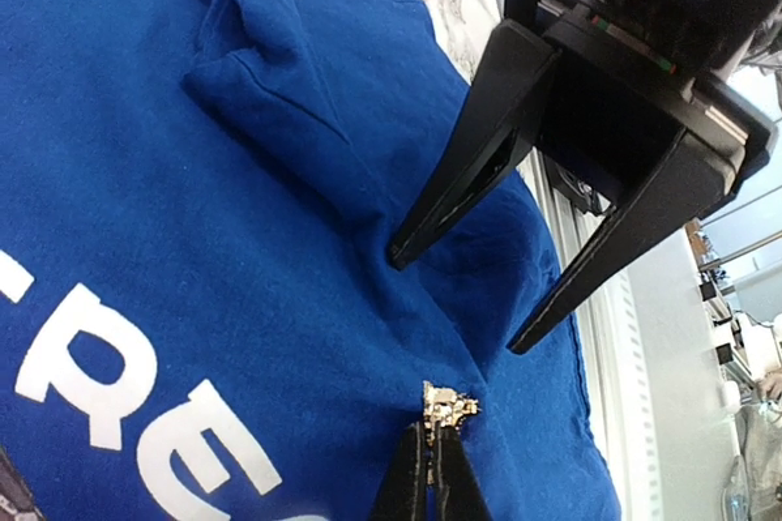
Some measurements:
If you pull the T-shirt at x=227, y=123 toward the centre of the photo, on which side of it are you, right or left?
[A] right
[B] left
[A]
Does the right side of the frame lie nearer to the T-shirt at x=227, y=123 than the left side does?
[A] yes
[B] no
[B]
Turning the camera which way, right or left, would fail to move the white lettering at x=73, y=312 toward the centre of the frame?
[A] right
[B] left
[A]
